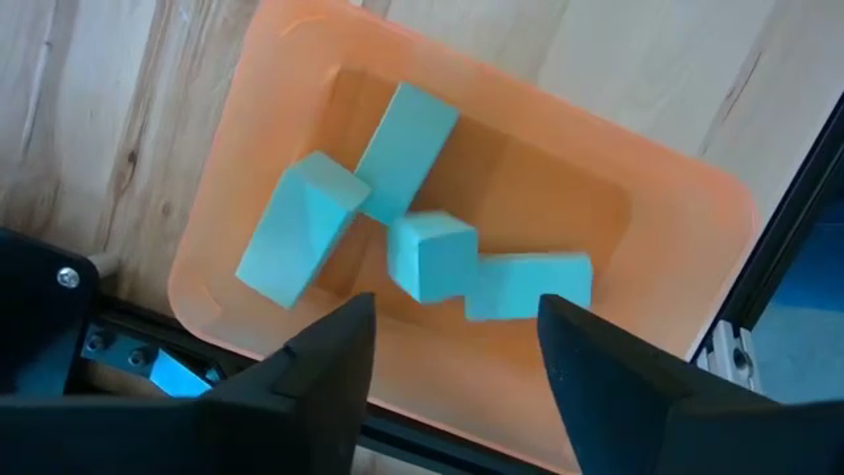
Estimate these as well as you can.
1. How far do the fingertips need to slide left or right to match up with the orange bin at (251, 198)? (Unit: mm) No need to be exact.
98 left
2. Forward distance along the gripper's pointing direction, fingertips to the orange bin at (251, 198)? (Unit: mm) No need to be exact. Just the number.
112
